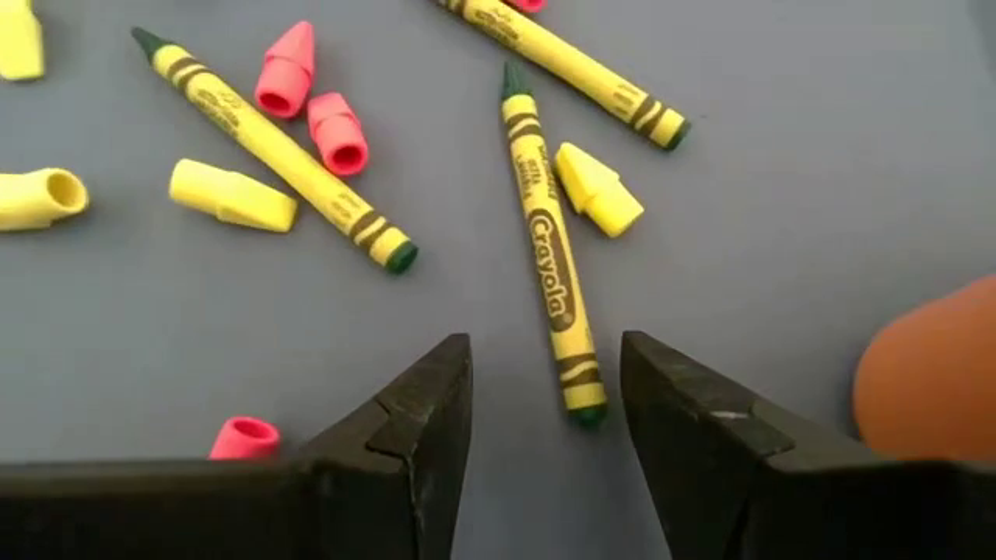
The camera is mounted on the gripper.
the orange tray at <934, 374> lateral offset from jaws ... right by 0.068m
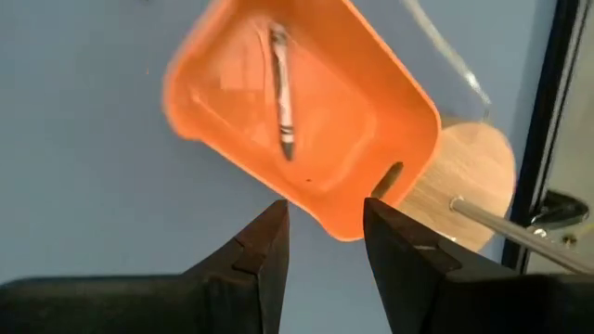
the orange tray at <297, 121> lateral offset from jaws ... left by 0.011m
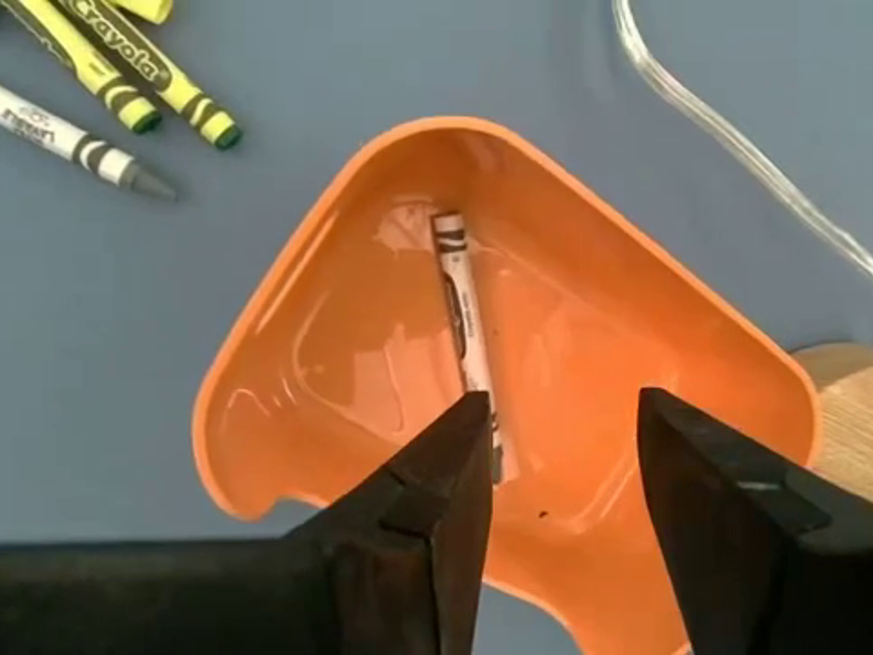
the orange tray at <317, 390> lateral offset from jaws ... left by 0.069m
